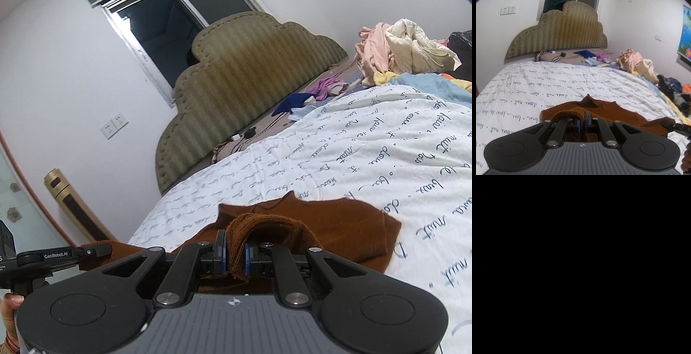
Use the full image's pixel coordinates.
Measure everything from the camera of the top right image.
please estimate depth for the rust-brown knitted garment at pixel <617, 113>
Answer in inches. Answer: ~15.9 inches
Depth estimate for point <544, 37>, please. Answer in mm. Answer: ~1023 millimeters
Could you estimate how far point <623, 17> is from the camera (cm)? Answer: ~172.2 centimeters
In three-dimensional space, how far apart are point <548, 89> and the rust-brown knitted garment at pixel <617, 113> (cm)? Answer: ~32.4 centimeters
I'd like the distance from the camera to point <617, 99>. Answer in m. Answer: ~0.501 meters
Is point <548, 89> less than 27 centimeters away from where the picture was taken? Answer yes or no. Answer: no
